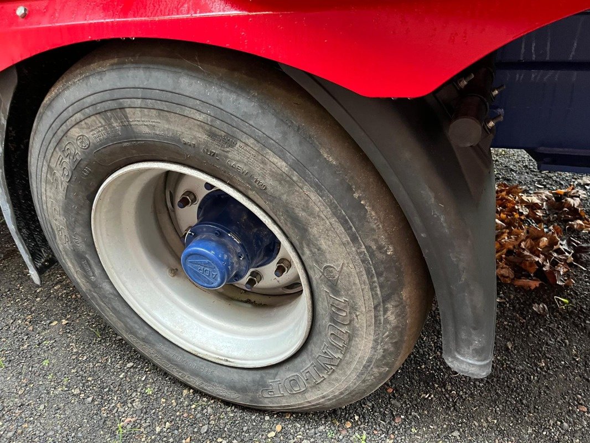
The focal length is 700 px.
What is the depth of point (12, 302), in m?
2.27
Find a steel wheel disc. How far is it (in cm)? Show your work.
Location: (164, 281)
Opposite edges: (100, 188), (293, 353)
Apparent size = sqrt((293 - 100)**2 + (353 - 188)**2) = 254 px
Physical size ~ 68.0 cm
Depth = focal length * physical size / apparent size = 700 * 68.0 / 254 = 187.4 cm
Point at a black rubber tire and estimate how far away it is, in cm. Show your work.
Location: (277, 180)
Opposite edges: (71, 71), (410, 348)
Apparent size = sqrt((410 - 71)**2 + (348 - 71)**2) = 438 px
Physical size ~ 94.0 cm
Depth = focal length * physical size / apparent size = 700 * 94.0 / 438 = 150.2 cm
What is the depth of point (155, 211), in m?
1.90
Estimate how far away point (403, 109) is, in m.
1.34
